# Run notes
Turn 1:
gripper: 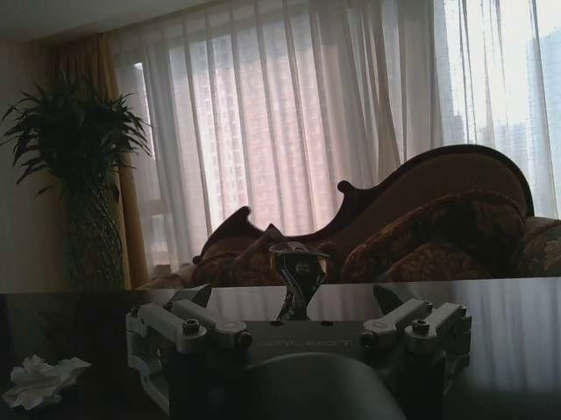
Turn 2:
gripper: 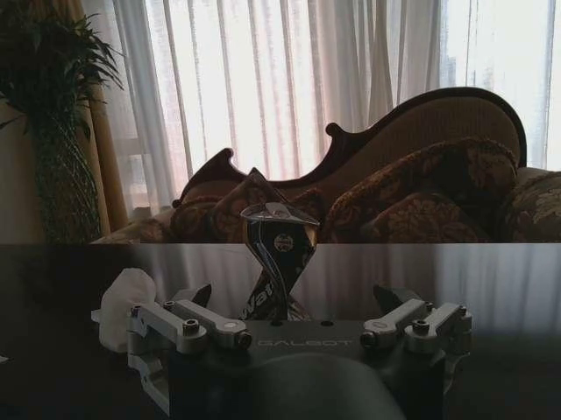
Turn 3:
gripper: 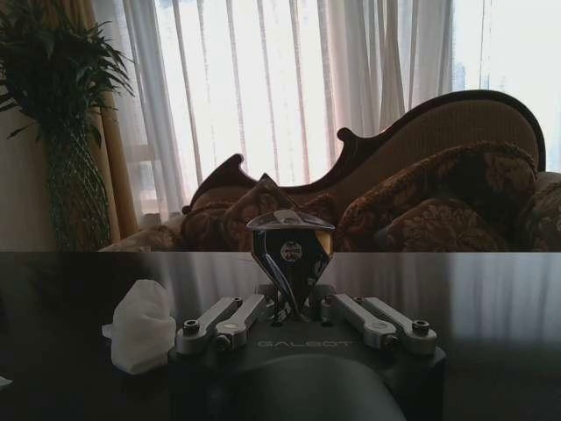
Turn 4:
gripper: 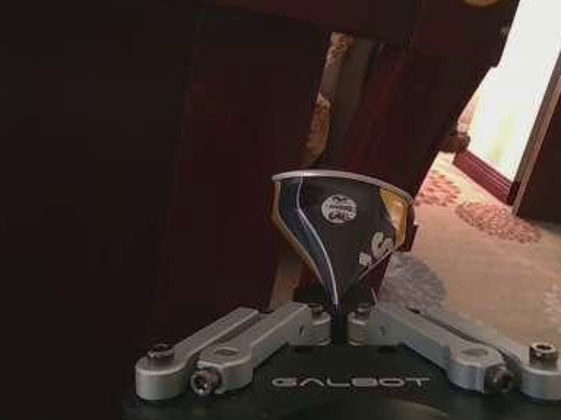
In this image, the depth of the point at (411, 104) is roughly 0.4 meters.
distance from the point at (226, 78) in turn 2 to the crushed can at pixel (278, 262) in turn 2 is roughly 2.3 meters
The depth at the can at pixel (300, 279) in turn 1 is 0.3 meters.
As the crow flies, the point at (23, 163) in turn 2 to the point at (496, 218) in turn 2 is 3.0 meters.
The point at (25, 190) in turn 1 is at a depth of 2.5 meters.
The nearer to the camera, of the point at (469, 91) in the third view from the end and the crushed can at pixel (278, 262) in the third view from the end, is the crushed can at pixel (278, 262) in the third view from the end.
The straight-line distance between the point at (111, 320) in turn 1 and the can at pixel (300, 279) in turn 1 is 0.3 meters.
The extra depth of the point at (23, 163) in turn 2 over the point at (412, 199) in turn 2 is 1.2 meters.
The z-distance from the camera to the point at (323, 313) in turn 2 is 0.3 meters.
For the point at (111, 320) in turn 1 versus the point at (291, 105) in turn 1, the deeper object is the point at (291, 105) in turn 1.
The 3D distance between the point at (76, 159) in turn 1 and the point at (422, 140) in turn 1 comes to 2.1 meters.
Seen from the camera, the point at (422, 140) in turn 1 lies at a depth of 2.2 meters.
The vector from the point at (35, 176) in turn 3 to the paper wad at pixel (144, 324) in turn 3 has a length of 2.9 meters.
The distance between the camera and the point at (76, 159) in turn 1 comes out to 2.0 meters.
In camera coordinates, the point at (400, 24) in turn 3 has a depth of 2.0 meters.
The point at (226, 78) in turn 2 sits 2.3 meters from the camera.
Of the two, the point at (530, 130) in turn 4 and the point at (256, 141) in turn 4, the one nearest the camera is the point at (256, 141) in turn 4.
